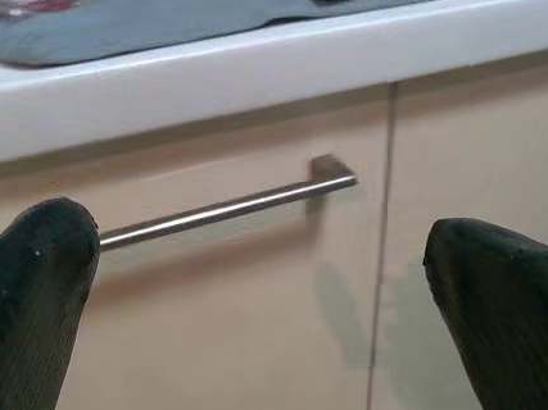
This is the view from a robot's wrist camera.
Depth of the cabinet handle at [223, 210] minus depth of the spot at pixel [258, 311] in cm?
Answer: -7.4
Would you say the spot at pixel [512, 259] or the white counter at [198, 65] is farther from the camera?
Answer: white counter at [198, 65]
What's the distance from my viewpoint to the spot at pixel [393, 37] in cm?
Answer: 28.1
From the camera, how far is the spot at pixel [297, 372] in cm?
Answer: 41.2
